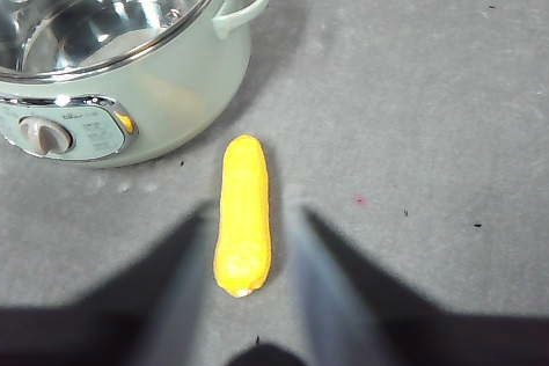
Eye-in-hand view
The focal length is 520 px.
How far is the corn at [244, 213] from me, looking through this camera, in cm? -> The depth of the corn at [244, 213] is 39.0 cm.
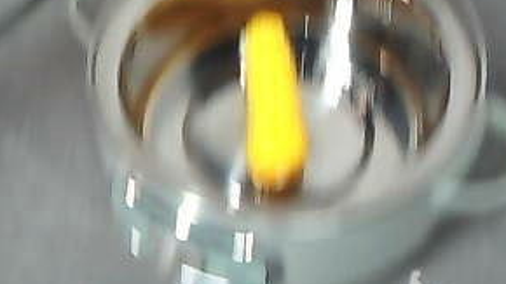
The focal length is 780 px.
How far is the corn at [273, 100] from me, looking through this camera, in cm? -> The depth of the corn at [273, 100] is 53.8 cm.
